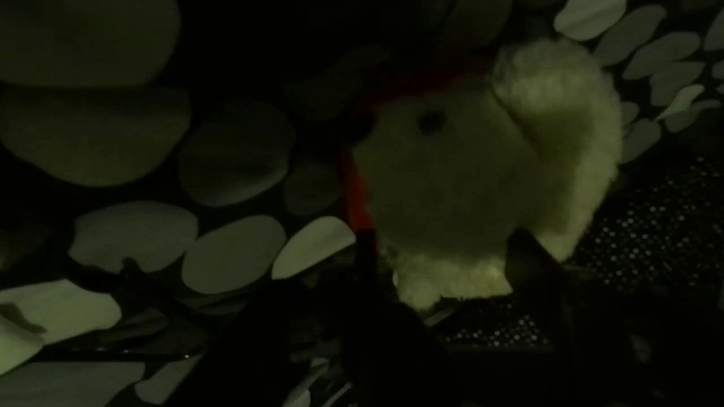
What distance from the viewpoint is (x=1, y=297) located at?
0.170 meters

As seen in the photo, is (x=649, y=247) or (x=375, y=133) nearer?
(x=375, y=133)

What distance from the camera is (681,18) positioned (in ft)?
0.789

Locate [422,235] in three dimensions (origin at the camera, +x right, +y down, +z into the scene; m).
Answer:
(0.023, 0.012, 0.163)

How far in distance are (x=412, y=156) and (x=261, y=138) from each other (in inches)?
2.54

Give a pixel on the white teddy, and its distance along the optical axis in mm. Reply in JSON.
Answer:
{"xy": [475, 181], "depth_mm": 160}

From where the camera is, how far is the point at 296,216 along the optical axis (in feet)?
0.722

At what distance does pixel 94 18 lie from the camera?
116 mm

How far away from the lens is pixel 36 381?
0.743 ft

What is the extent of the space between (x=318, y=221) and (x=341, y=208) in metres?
0.015

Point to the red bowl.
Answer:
[356,198]

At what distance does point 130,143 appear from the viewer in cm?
14.8

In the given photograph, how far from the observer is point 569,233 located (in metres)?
0.166

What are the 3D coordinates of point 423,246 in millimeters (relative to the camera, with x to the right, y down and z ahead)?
(23, 16, 163)

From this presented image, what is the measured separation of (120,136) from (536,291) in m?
0.153

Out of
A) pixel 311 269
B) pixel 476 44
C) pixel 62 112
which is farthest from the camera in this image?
pixel 311 269

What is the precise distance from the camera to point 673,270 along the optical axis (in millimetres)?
353

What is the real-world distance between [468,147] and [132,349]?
0.719ft
